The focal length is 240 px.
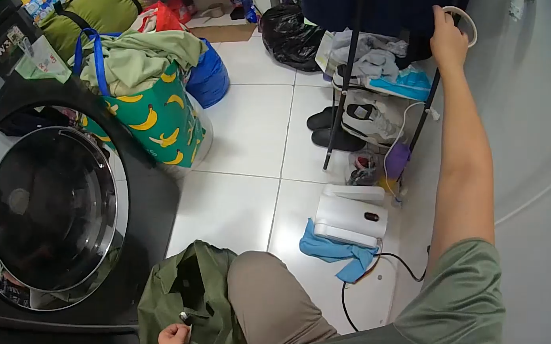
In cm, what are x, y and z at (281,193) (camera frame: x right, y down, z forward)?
(2.5, 8.7, 99.4)

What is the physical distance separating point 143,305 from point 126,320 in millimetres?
229

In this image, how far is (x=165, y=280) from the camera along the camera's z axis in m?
0.60

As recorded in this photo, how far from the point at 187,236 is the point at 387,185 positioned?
32.34 inches

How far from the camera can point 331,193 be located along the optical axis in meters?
0.91

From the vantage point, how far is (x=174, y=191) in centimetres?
96.4

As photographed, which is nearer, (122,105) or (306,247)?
(122,105)

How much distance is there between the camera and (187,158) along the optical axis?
2.774 ft

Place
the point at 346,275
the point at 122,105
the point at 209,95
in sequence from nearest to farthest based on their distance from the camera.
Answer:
the point at 122,105, the point at 346,275, the point at 209,95

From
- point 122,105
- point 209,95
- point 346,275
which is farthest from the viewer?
point 209,95

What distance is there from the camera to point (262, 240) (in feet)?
2.92

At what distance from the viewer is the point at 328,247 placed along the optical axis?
0.81m

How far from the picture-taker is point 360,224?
815mm

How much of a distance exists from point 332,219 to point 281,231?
21.1 cm

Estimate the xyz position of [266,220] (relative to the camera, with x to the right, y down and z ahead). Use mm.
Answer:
(-34, 188, 929)

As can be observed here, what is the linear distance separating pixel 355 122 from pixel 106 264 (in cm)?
102.3

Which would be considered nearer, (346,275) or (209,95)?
(346,275)

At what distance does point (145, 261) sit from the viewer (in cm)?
88.0

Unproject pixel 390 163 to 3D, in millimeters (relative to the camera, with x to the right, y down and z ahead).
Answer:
(416, -40, 816)

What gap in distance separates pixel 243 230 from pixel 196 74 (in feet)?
2.56

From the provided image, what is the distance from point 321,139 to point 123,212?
0.86 metres

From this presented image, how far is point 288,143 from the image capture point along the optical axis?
1100mm

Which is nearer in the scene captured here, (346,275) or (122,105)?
(122,105)
